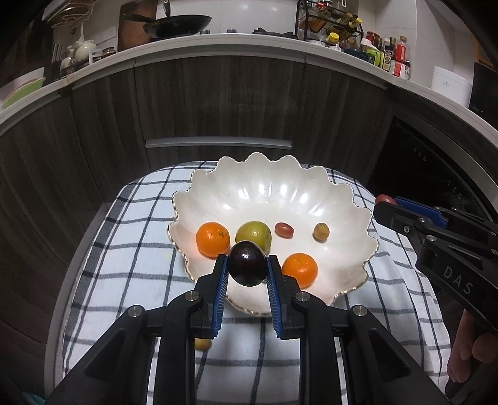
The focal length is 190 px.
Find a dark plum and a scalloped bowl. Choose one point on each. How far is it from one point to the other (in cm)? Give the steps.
Dark plum: at (247, 263), depth ≈ 10.9 cm
Scalloped bowl: at (311, 184), depth ≈ 33.2 cm
Offset across the image ≈ 14.2 cm
Depth offset = 33.2 − 10.9 = 22.3 cm
Total distance = √(offset across the image² + depth offset²) = √(14.2² + 22.3²) = 26.4 cm
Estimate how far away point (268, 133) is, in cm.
66.4
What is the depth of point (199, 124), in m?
0.630
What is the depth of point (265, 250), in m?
0.239
